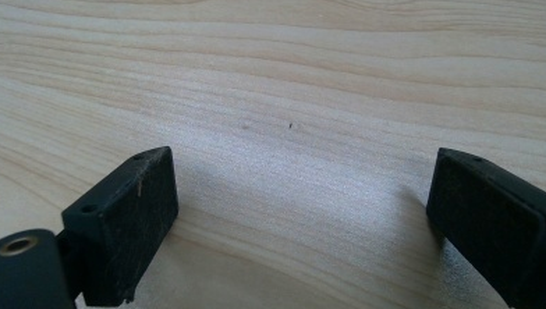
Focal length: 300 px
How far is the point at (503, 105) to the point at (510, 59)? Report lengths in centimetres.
2.7 centimetres

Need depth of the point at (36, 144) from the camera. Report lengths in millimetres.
111 millimetres

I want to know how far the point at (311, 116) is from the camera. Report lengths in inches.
4.5 inches

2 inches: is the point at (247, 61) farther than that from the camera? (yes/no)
yes

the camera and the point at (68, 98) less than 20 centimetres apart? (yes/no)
yes

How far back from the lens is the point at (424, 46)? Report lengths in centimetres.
13.1 centimetres

